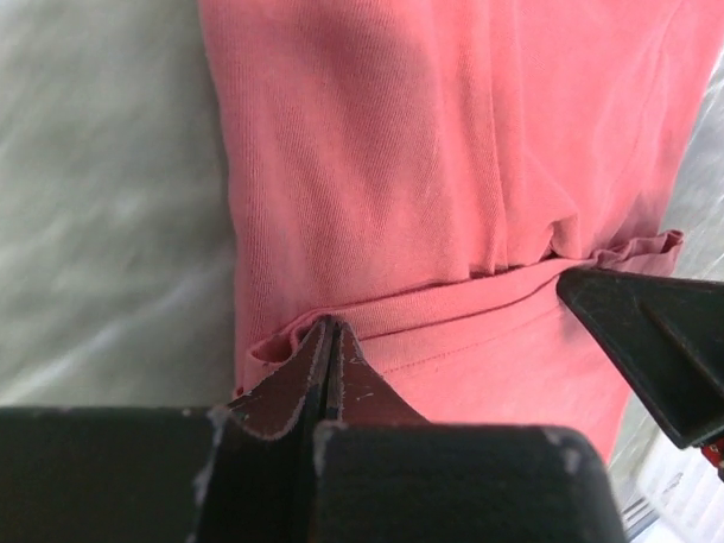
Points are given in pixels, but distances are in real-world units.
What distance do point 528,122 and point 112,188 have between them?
0.475 feet

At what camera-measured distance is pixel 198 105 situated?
0.11m

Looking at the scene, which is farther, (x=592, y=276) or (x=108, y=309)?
(x=592, y=276)

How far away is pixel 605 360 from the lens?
0.856 feet

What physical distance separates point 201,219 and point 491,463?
10.3 centimetres

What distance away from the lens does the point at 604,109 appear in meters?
0.20

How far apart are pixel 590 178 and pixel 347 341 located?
14.5cm

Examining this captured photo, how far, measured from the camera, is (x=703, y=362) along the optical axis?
173 mm

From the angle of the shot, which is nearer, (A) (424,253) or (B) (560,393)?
(A) (424,253)

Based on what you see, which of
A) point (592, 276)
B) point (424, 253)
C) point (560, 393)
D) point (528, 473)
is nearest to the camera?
point (528, 473)

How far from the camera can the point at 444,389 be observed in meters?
0.19

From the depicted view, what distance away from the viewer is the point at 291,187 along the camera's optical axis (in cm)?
12.9

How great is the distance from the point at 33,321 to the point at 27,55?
0.06m

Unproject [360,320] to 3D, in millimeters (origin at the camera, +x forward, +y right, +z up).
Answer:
(156, -1, -16)

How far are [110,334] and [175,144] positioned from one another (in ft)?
0.17

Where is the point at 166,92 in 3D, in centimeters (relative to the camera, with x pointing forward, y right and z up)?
(10.3, -4.4, 4.0)

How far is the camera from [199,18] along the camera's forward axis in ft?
0.33

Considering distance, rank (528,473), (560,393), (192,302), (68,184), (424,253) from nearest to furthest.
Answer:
(528,473)
(68,184)
(192,302)
(424,253)
(560,393)

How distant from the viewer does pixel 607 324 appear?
0.648 ft

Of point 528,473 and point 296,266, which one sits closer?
point 528,473

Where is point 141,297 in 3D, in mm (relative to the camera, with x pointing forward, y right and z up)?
(116, -56, -7)

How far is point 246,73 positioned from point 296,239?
4.6cm

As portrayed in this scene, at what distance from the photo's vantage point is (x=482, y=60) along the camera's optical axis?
150mm
